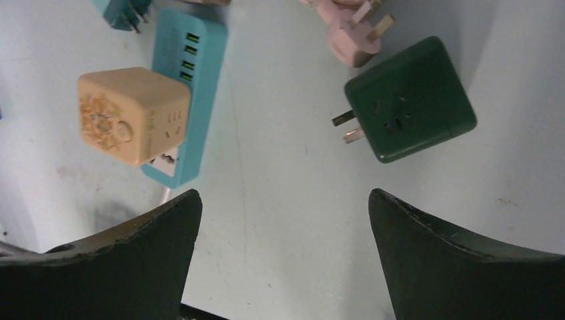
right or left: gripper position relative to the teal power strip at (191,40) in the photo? right
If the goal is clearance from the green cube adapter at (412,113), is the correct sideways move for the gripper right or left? left
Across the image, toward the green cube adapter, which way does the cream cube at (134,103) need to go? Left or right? right
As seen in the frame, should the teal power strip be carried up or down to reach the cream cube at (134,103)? down
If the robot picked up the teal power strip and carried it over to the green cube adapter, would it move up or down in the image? down
